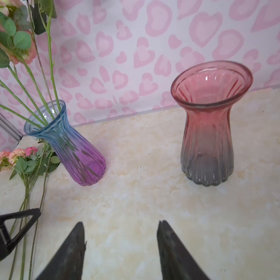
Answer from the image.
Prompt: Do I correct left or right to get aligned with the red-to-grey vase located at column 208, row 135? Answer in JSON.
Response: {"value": "right"}

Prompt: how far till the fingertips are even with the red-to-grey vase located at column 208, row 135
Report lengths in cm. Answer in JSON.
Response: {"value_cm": 16.2}

